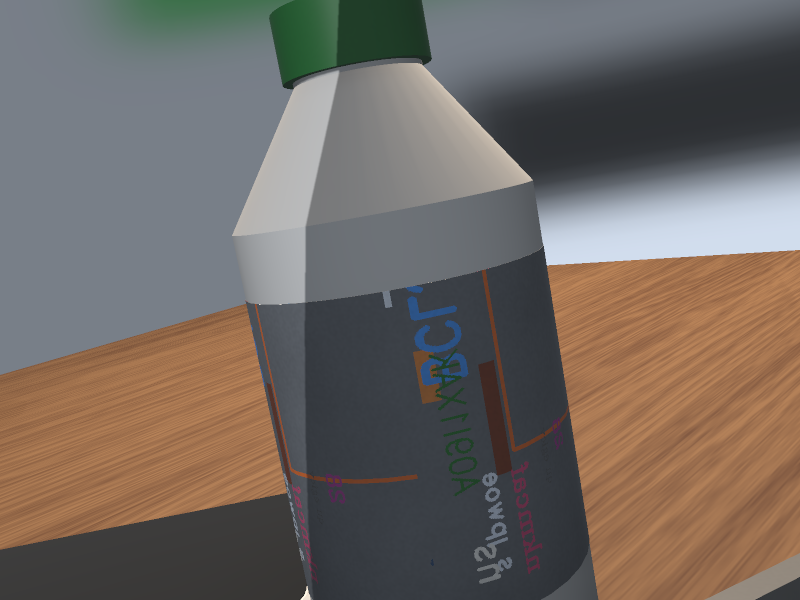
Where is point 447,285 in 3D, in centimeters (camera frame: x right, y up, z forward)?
(0.8, 0.2, 13.4)

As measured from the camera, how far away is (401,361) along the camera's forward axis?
13.4cm

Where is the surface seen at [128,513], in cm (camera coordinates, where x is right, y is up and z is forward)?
(-9.4, -7.4, 27.2)

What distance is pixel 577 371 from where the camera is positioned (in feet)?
1.121

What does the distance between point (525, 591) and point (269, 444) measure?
19.1cm

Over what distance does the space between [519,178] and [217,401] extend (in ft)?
0.973

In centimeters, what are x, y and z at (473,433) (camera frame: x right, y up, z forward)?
(1.3, -2.3, 13.8)

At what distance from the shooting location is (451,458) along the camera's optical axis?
0.137 meters

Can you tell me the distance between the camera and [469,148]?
14.1 centimetres

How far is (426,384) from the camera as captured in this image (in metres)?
0.135

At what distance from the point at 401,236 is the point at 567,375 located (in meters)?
0.224

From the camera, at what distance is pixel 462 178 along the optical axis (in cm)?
13.6

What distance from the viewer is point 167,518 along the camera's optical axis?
0.781 feet

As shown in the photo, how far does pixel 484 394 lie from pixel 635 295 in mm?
365

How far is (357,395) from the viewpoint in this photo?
0.137m

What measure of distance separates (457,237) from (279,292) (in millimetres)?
33

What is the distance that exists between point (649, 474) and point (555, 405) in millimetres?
92

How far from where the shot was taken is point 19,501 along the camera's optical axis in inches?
12.06
